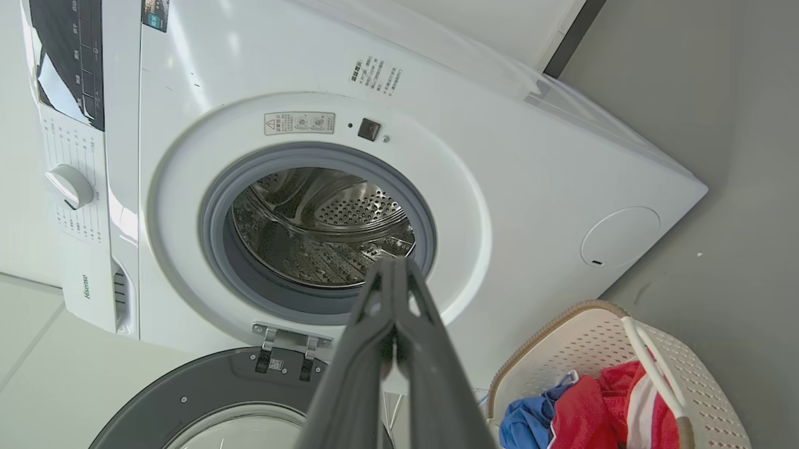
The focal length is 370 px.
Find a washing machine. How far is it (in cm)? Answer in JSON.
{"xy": [292, 137], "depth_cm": 44.4}
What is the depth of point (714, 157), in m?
0.532
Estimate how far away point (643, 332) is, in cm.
40.8
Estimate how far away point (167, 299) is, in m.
0.586
